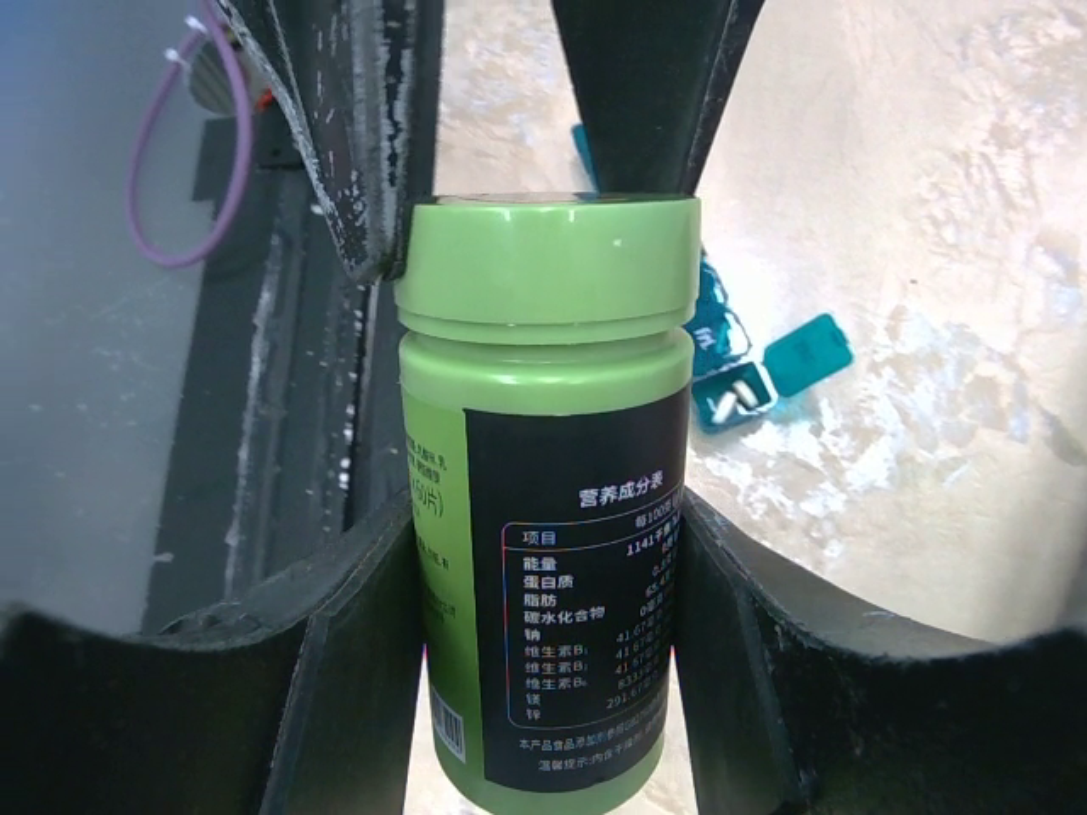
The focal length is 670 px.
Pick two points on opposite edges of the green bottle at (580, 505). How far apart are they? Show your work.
Physical size ≈ 4.4 cm
Edges: (413, 505), (678, 505)
Size in pixels = 678 - 413 = 265 px
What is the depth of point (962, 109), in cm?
38.2
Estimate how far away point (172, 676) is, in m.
0.05
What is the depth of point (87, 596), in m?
0.37
